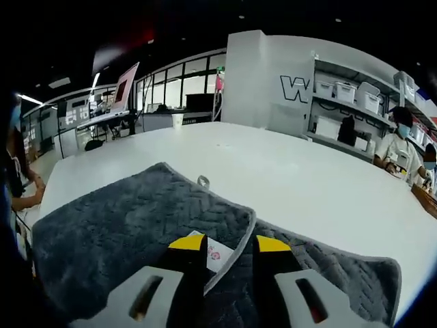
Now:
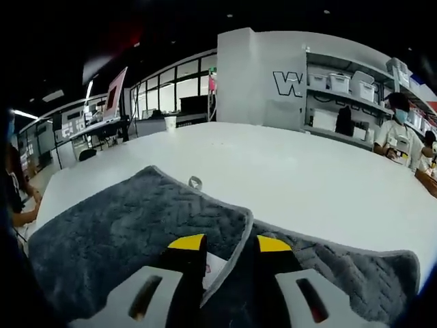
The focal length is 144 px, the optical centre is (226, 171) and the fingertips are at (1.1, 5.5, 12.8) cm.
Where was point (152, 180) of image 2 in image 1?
[163, 177]
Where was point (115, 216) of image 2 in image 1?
[128, 207]
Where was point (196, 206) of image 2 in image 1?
[206, 202]
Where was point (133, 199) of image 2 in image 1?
[145, 193]
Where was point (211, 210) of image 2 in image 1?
[219, 207]
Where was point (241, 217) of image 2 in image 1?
[245, 215]
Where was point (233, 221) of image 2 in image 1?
[239, 218]
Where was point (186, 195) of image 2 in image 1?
[195, 193]
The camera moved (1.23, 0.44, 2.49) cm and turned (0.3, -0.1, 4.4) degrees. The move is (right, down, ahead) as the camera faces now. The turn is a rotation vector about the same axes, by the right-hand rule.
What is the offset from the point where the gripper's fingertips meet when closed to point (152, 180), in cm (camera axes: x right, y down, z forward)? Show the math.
In image 1: (163, 177)
Lens distortion: too large to triangulate
Estimated depth ≈ 22.2 cm
Right of the camera ≈ -12.7 cm
Down from the camera ≈ 1.6 cm
From the fingertips = (right, down, depth) − fingertips = (-12.7, 1.6, 22.2) − (1.1, 5.5, 12.8) = (-13.8, -3.9, 9.4) cm
Between the fingers? no
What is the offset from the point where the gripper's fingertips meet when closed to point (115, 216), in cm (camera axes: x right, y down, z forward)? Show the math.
In image 1: (128, 207)
Lens distortion: too large to triangulate
Estimated depth ≈ 14.0 cm
Right of the camera ≈ -14.7 cm
Down from the camera ≈ 5.9 cm
From the fingertips = (right, down, depth) − fingertips = (-14.7, 5.9, 14.0) − (1.1, 5.5, 12.8) = (-15.8, 0.4, 1.2) cm
Between the fingers? no
